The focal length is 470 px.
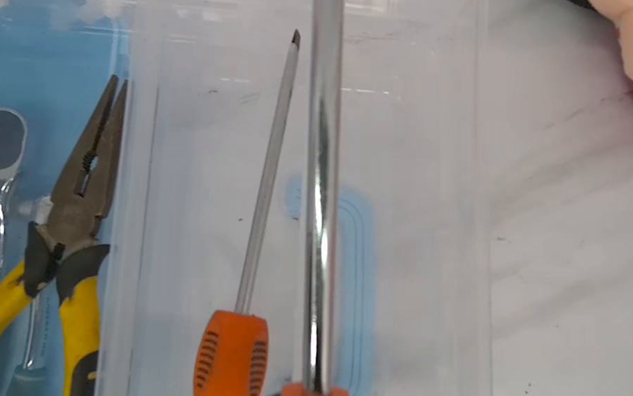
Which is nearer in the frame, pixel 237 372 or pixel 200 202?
pixel 237 372

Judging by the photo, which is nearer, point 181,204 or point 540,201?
point 181,204

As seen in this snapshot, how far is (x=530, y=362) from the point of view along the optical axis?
11.29 inches

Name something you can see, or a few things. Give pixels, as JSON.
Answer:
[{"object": "orange-and-black screwdriver", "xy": [328, 77]}]

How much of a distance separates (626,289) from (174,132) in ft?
0.97

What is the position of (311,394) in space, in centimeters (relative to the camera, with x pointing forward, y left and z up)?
(8.4, 0.1, -3.2)

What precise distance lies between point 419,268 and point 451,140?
7.9cm

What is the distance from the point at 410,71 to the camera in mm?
304

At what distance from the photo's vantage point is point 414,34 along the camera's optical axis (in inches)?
12.11

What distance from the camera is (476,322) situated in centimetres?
28.6

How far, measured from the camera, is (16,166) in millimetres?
243

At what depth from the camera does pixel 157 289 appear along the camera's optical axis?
271mm

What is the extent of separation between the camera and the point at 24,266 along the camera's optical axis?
0.598 feet

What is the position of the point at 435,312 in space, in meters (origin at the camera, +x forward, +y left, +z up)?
(0.285, -0.070, -0.063)

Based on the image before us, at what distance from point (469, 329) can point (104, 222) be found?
211 mm

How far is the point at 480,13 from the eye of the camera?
314mm

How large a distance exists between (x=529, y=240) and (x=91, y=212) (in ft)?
0.81
